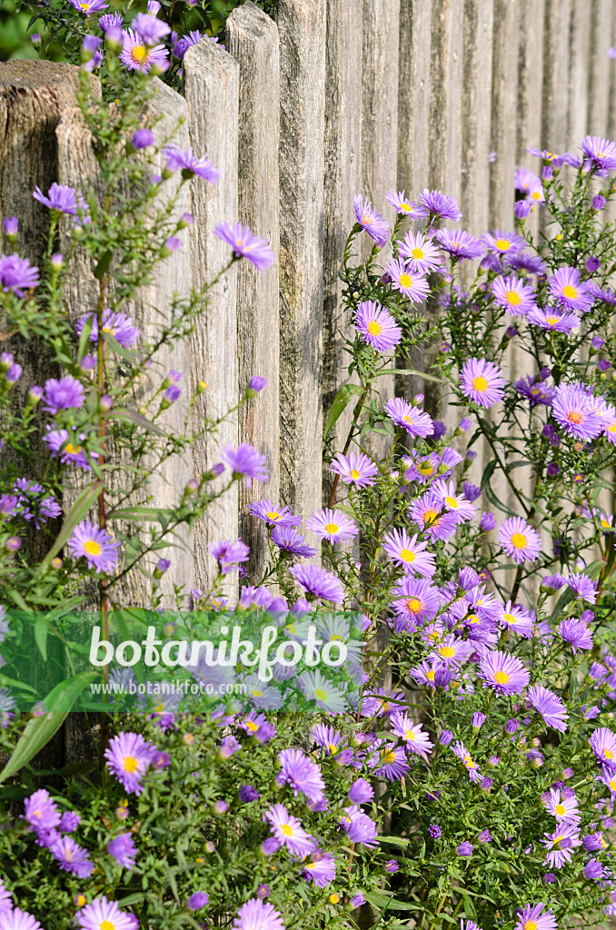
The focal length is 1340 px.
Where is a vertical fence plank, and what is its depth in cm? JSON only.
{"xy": [204, 266], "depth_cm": 102.3}
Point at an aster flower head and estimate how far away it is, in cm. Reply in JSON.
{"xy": [129, 760], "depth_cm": 84.3}
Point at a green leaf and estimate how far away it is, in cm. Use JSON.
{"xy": [72, 520], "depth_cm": 86.2}
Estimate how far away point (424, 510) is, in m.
1.151
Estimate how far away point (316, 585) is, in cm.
97.5
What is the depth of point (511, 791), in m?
1.112
